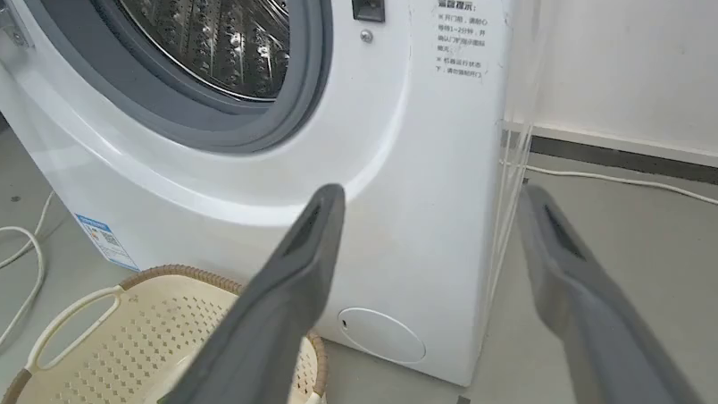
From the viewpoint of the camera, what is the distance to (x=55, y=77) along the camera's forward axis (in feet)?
1.68

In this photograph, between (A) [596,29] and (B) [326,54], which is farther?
(A) [596,29]

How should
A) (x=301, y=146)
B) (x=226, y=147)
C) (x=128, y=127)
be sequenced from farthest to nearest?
(x=128, y=127) → (x=226, y=147) → (x=301, y=146)

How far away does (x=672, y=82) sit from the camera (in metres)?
0.68

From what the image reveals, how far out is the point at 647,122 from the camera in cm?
73.7

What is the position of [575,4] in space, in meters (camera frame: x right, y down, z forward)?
(0.362, -0.333, 0.676)

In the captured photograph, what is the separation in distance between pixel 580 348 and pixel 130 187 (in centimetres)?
57.7

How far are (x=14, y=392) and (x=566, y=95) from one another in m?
0.89

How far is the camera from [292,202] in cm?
46.5

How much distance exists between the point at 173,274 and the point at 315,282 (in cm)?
54.0

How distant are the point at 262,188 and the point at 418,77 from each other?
248mm

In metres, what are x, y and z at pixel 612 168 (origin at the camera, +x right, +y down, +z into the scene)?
(0.504, -0.066, 0.817)

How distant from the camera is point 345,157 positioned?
1.269 feet

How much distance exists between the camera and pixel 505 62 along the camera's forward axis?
0.811 ft

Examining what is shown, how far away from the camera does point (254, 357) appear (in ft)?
0.23

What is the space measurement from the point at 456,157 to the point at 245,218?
0.28m

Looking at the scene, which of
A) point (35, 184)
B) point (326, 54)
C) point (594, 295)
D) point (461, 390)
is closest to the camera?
point (594, 295)

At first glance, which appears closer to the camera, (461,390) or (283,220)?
(283,220)

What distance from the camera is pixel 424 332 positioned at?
49.1 centimetres

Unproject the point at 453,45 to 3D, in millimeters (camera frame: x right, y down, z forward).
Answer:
(56, -95, 254)

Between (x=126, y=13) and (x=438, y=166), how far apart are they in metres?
0.42

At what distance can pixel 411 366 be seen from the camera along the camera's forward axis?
1.861ft

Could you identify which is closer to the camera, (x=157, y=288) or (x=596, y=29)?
(x=157, y=288)
